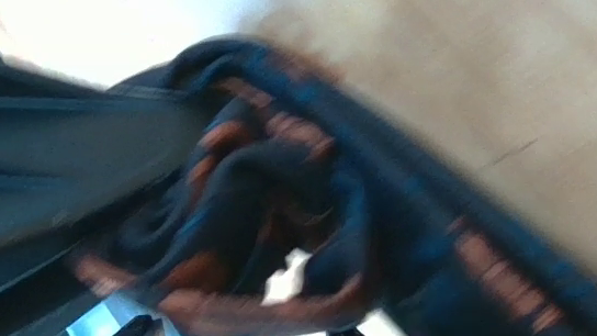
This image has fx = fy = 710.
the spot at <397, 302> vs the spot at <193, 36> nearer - the spot at <397, 302>
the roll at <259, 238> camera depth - 5.0 inches
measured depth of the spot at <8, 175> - 5.2 inches
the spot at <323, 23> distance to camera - 4.9 inches
